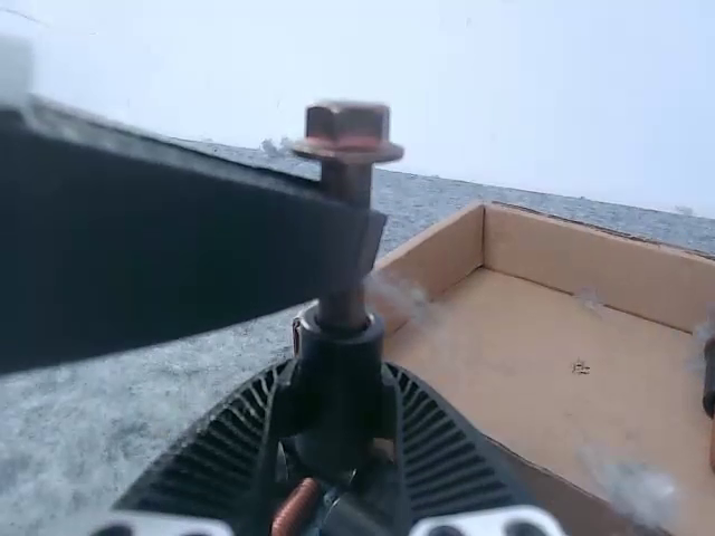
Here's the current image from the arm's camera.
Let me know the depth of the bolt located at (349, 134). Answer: 9.2 centimeters
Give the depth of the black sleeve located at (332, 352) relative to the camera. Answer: 10.9 centimeters
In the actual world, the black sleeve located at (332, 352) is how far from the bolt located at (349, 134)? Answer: 4.6 centimeters
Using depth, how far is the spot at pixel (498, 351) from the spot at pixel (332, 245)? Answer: 16.7 centimeters
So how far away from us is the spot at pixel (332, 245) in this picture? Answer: 9.2 centimeters
